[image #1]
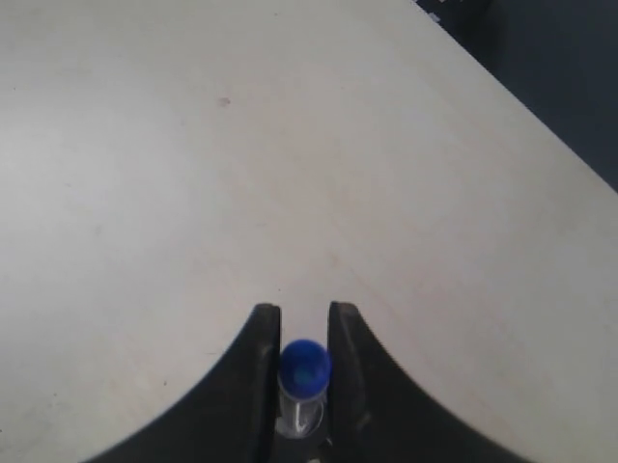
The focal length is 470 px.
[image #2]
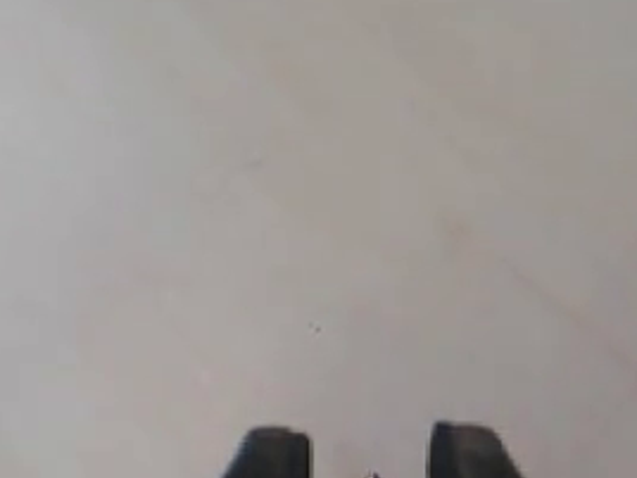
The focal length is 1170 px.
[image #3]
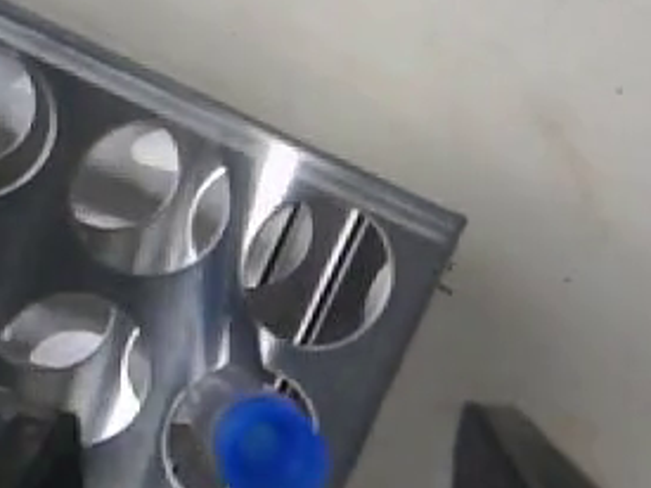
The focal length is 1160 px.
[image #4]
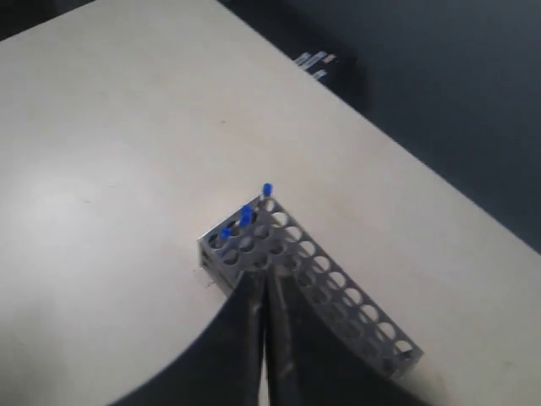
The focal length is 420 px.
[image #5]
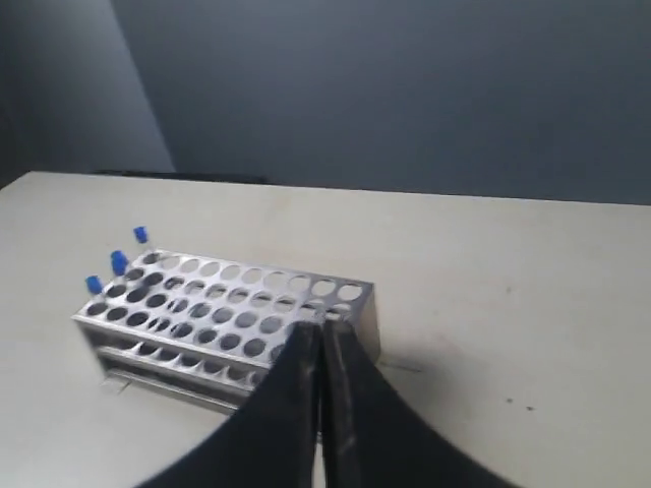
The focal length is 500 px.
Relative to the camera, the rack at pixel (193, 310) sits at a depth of 0.461 metres.
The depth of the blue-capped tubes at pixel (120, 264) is 0.505 metres.
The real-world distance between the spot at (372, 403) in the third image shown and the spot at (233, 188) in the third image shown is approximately 0.037 metres.
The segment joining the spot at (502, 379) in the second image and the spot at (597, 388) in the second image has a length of 0.022 metres.
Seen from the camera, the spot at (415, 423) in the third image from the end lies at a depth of 0.270 metres.
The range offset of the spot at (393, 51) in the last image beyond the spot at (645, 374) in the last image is 0.514 metres.
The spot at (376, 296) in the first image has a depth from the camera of 0.297 metres.
